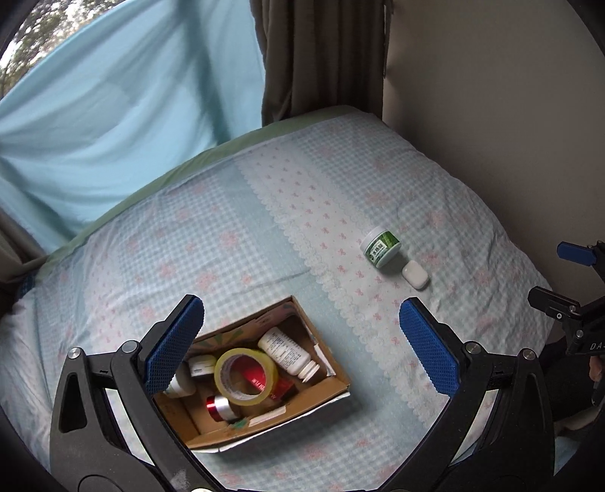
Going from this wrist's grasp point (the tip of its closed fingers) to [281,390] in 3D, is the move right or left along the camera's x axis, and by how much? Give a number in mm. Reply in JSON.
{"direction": "left", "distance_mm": 34}

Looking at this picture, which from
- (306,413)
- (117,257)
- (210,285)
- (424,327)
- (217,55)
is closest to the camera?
(424,327)

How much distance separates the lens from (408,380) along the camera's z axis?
333 millimetres

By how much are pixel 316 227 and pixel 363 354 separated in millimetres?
282

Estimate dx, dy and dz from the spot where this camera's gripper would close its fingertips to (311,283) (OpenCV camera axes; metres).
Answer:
(0.017, 0.065, 0.321)

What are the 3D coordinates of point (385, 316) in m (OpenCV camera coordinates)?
(0.160, 0.160, 0.407)

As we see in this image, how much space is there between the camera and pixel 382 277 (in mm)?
449

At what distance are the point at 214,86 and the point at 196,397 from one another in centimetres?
94.1

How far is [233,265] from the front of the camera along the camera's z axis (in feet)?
1.549

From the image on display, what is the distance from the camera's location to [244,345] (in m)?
0.391

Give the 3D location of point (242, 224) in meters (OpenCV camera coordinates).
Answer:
(-0.137, -0.018, 0.526)

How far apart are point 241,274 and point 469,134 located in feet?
2.621

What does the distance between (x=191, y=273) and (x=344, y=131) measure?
0.595m

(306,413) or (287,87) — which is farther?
(287,87)

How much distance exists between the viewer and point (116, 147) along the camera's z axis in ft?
1.996

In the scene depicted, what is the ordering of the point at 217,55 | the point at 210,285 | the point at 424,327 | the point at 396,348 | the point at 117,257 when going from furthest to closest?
the point at 217,55 > the point at 117,257 > the point at 210,285 > the point at 396,348 > the point at 424,327

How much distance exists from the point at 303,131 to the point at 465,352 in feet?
2.372

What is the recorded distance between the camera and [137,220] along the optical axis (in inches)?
21.49

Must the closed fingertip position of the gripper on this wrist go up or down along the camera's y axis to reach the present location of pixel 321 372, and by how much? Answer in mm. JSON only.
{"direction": "down", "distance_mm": 209}

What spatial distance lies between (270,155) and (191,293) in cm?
42.4

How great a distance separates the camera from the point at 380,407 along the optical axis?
0.312 m

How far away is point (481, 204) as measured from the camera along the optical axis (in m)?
0.525

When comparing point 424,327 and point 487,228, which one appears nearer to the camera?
point 424,327

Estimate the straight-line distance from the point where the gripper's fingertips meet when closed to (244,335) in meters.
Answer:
0.284

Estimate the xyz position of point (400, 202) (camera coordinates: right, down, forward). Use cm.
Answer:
(24.1, -7.3, 53.7)

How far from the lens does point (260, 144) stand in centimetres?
66.5
